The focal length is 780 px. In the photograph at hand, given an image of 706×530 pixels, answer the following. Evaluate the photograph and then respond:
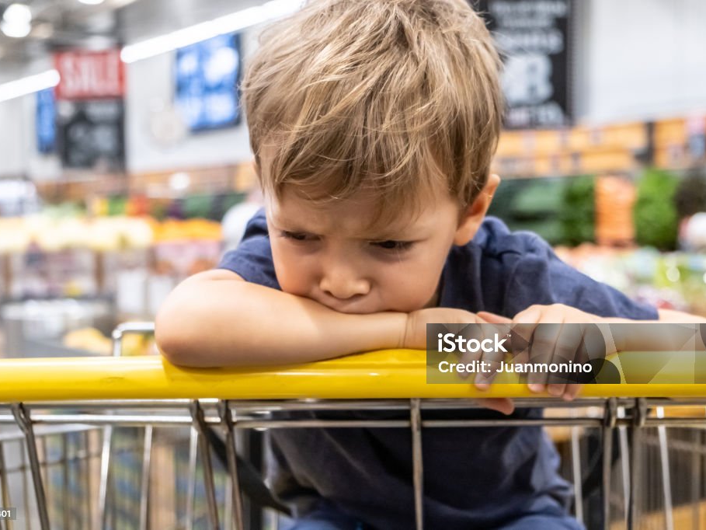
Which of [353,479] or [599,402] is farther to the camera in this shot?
[353,479]

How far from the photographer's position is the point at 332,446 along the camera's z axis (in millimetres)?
1172

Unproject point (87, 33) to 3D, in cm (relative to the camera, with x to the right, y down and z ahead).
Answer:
(-290, -253, 846)

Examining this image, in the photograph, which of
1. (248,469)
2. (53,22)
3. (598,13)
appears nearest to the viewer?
(248,469)

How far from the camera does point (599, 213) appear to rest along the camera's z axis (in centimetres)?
479

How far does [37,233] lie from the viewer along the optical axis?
4541 mm

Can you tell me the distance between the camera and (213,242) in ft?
11.8

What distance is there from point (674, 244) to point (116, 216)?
11.2 feet

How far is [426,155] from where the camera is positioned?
87 centimetres

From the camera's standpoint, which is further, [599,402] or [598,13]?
[598,13]

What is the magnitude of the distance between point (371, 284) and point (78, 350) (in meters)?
2.46

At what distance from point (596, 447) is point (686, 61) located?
509 centimetres

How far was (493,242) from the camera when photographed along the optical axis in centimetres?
121

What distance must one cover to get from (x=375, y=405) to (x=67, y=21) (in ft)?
27.8

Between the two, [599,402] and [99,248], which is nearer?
[599,402]

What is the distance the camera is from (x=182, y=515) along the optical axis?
2.35 metres

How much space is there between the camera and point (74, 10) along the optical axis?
791 centimetres

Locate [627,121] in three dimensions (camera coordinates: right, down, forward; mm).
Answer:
(1895, -988, 5370)

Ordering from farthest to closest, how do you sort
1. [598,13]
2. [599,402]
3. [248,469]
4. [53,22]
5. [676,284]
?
1. [53,22]
2. [598,13]
3. [676,284]
4. [248,469]
5. [599,402]

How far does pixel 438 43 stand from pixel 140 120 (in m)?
9.80

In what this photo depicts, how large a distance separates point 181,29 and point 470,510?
27.2 ft

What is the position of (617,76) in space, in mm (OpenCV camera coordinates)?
(2181, -1551, 6414)

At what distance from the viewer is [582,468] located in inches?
89.4
